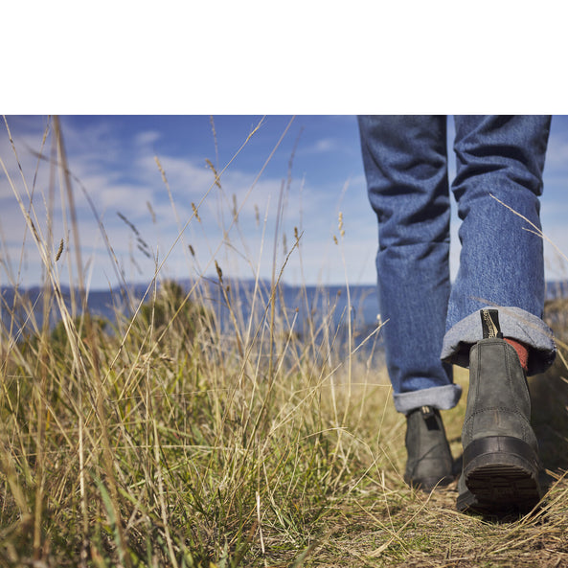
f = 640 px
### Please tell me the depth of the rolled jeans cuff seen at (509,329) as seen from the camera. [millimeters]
978

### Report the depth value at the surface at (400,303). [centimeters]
125.5

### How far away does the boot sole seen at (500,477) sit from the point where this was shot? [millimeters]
884

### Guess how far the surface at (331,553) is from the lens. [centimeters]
90.8

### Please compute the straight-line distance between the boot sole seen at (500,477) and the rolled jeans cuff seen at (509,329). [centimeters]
22.9

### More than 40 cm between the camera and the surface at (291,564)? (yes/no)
yes

